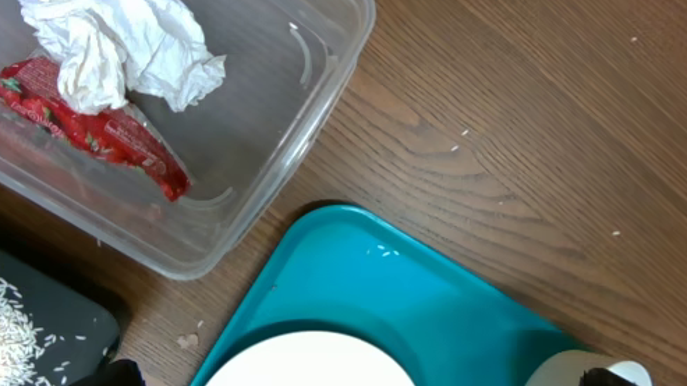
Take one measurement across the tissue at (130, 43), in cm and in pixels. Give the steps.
True size ~ 9.8 cm
Opposite edges: (41, 43), (204, 43)
Size in the image = 204 - 41 = 163 px
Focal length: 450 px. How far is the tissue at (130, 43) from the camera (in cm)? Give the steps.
Distance = focal length * true size / size in the image = 450 * 9.8 / 163 = 27.1 cm
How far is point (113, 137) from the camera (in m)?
0.288
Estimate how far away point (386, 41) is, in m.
0.341
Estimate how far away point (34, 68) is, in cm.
28.1
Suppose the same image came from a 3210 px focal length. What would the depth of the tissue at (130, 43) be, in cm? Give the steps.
Distance = focal length * true size / size in the image = 3210 * 9.8 / 163 = 193.0 cm
